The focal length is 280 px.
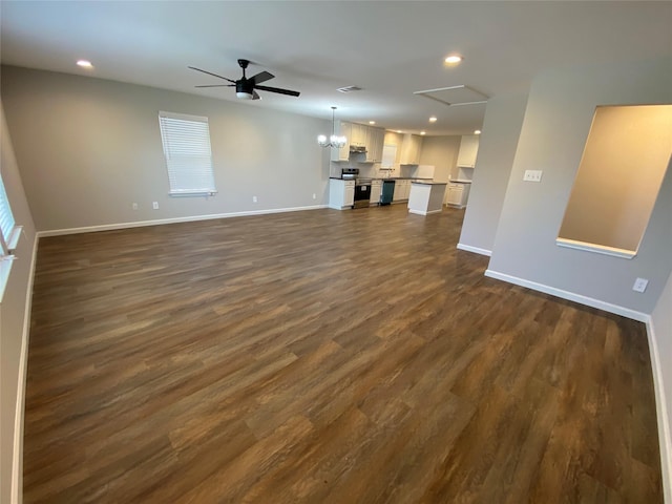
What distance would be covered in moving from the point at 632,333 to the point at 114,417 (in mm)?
4077

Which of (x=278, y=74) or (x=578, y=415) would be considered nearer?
(x=578, y=415)

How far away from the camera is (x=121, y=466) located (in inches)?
50.5

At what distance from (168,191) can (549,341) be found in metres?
6.06

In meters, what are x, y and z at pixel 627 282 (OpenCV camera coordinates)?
(2.92, 0.31, 2.80)

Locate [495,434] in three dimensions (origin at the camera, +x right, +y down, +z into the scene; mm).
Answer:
(876, 1004, 1535)

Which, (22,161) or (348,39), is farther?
(22,161)

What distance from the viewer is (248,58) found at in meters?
2.97

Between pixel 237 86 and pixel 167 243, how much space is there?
2.57 m

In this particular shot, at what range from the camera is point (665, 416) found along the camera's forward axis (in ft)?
5.30

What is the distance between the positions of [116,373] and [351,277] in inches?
92.2

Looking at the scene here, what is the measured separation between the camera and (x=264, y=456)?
53.7 inches

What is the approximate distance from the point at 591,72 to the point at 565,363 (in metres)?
2.69

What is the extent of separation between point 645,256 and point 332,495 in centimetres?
346

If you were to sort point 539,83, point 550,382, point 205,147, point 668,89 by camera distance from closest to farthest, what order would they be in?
1. point 550,382
2. point 668,89
3. point 539,83
4. point 205,147

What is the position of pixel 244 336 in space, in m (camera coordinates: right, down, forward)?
(-0.74, 0.68, 2.23)

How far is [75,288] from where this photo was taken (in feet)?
9.30

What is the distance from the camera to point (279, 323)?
2.43 metres

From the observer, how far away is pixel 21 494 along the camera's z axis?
114 cm

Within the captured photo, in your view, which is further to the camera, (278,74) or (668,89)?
(278,74)

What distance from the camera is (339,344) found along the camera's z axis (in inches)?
86.4

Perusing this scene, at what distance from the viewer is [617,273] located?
2836 millimetres

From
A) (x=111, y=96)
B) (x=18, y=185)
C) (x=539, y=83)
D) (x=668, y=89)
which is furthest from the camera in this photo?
(x=111, y=96)
